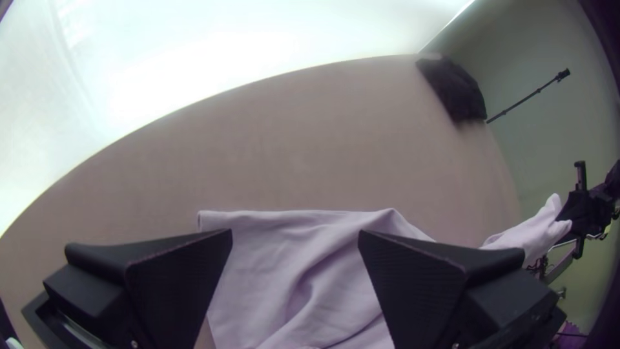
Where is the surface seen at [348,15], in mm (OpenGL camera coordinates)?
(115, 348, -373)

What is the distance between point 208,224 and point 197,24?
258 millimetres

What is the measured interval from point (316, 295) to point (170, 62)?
1.139 ft

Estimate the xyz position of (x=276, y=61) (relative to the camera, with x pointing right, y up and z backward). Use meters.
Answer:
(-0.036, 0.233, -0.398)

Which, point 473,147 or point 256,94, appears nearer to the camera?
point 256,94

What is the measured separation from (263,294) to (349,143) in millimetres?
193

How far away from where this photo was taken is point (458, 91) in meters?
0.387

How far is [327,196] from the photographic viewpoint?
229mm

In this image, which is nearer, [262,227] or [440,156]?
[262,227]

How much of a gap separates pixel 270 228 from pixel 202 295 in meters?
0.121

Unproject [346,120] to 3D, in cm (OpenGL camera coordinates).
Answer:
(6.7, 7.5, -27.4)

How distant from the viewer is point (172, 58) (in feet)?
0.823

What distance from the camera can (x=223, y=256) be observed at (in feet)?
0.324

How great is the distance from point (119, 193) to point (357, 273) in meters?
0.232

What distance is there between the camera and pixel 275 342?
15.9cm

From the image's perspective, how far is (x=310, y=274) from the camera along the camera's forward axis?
0.192 metres

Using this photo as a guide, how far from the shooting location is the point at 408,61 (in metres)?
0.420

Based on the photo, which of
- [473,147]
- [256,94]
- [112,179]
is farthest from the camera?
[473,147]

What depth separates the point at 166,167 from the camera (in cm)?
18.1

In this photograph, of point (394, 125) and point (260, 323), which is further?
point (394, 125)

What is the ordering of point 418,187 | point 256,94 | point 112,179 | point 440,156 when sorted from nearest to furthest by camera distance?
point 112,179, point 256,94, point 418,187, point 440,156

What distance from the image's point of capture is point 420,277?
5.5 cm

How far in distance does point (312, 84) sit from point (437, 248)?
26.3cm
